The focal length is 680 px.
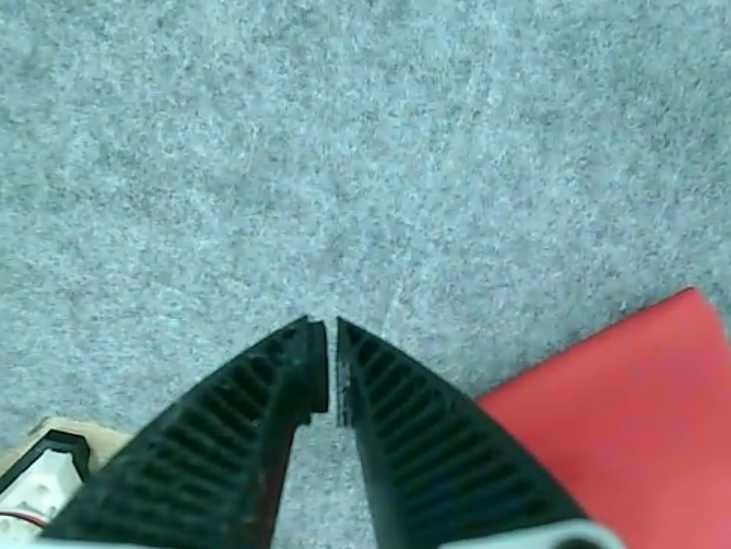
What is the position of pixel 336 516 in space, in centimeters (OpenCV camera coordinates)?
(-1.2, 10.1, 29.1)

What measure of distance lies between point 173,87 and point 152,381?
0.111 metres

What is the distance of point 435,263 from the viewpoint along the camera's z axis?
0.253 meters

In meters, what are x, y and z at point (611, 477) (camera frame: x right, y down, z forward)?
(0.098, 0.081, 0.277)

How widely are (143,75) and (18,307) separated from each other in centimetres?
9.8

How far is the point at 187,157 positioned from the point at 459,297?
0.111 metres

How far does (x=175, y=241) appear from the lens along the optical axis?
0.803ft

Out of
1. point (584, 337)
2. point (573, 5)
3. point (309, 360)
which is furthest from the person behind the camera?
point (584, 337)

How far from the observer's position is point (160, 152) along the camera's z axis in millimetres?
233

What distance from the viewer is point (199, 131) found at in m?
0.231

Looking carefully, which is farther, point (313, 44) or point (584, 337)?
point (584, 337)

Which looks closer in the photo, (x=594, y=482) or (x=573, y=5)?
(x=573, y=5)

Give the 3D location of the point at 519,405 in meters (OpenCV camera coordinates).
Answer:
(0.060, 0.051, 0.268)

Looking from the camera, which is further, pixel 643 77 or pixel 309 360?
pixel 643 77

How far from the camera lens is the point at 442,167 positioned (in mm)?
240

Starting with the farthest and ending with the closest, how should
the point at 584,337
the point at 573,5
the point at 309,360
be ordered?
1. the point at 584,337
2. the point at 573,5
3. the point at 309,360

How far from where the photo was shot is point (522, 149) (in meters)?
0.239

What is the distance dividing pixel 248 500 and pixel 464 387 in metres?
0.189

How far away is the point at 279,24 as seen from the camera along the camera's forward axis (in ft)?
0.718

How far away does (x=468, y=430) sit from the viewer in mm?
102

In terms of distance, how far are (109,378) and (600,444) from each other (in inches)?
7.58

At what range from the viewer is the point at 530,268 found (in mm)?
256

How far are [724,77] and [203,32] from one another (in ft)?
0.578
